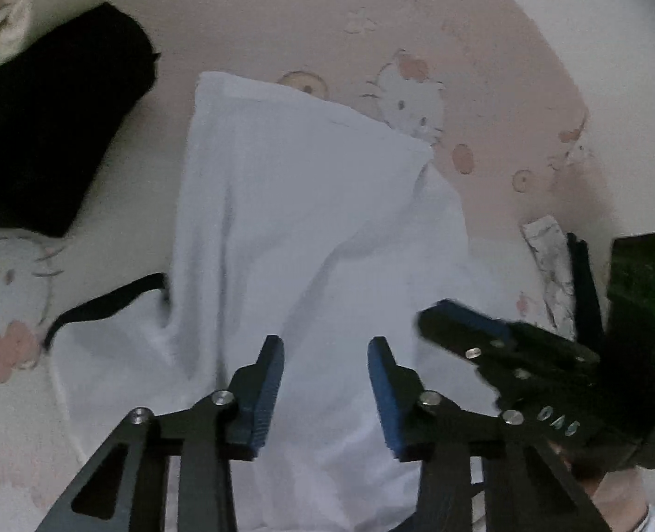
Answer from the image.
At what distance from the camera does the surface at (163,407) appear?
Close to 11.9 cm.
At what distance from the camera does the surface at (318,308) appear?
Close to 19.4 cm.
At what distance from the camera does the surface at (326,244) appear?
Close to 22.4 cm.
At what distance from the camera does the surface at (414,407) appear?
Close to 7.3 cm.
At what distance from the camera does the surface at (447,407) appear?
Close to 7.0 cm.
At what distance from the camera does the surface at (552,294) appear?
Close to 39.9 cm.
